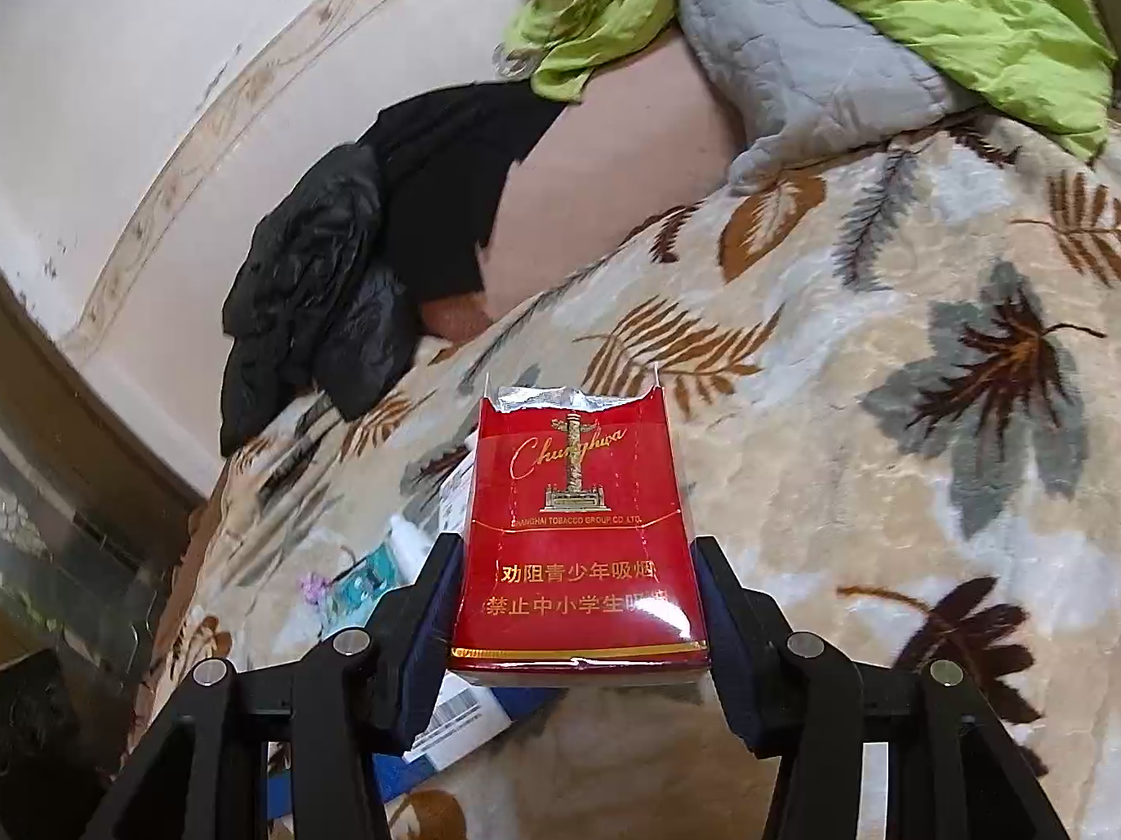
I want to know how far the black jacket at x=322, y=293 is from the camera. Use m. Digits only. 0.547
How wide is the red cigarette pack at x=576, y=538 from the gripper's point of view? Use m. Digits only. 0.050
Estimate the distance that separates the leaf-patterned blanket at x=951, y=505 and the grey pillow at x=812, y=73. Use m. Digits only. 0.397
Measure how far the black jacket at x=322, y=293 and the red cigarette pack at x=576, y=538 are from each other. Use m. Digits only. 0.564
Which is the more distant of the grey pillow at x=812, y=73 and the red cigarette pack at x=576, y=538? grey pillow
